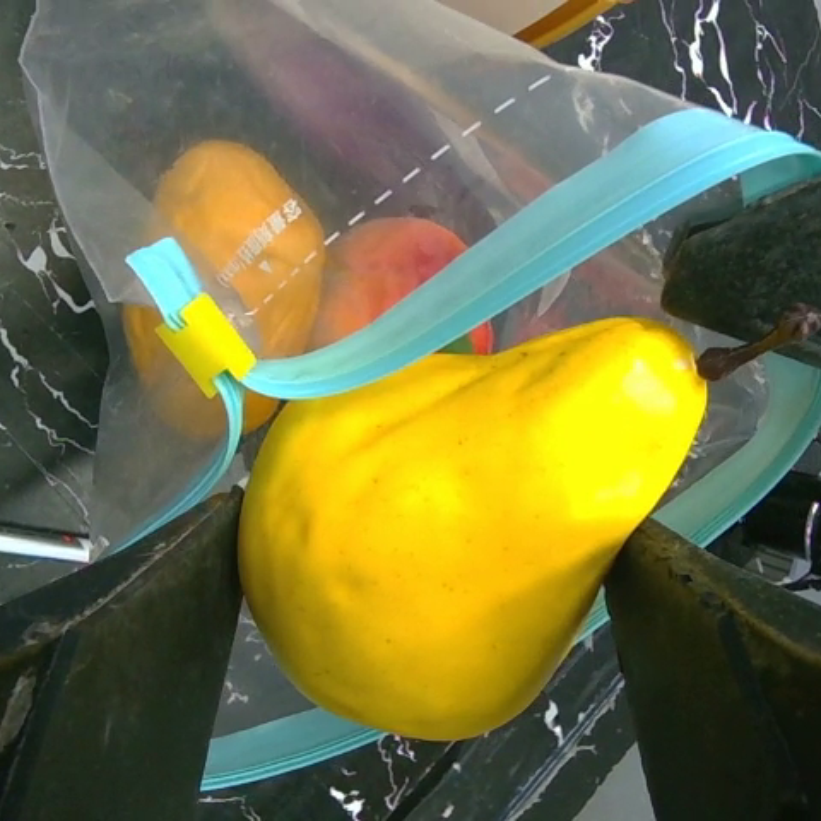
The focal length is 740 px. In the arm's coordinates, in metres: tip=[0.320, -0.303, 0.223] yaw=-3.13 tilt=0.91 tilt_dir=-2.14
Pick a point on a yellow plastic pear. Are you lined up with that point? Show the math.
Yellow plastic pear: pixel (455, 513)
Where the gripper would land, going straight down: (421, 510)
Gap right in the picture ≈ -0.015 m (measured in the arm's xy plane; from this camera angle, the point appears right of the landing spot)
Gap up in the picture ≈ 0.009 m
Picture right, in the arm's axes = (cos(yaw), sin(yaw)) = (cos(-3.13), sin(-3.13)) = (-1.000, -0.012)
Picture up, in the arm's axes = (-sin(yaw), cos(yaw)) = (0.012, -1.000)
Move = gap right * picture right + gap up * picture up = -0.015 * (-1.000, -0.012) + 0.009 * (0.012, -1.000) = (0.015, -0.009) m
New position = tip + move = (0.320, -0.303) + (0.015, -0.009) = (0.335, -0.312) m
Length of the move = sqrt(0.015^2 + (-0.009)^2) = 0.017 m
Lined up (within 0.02 m)? 0.017 < 0.02, so yes
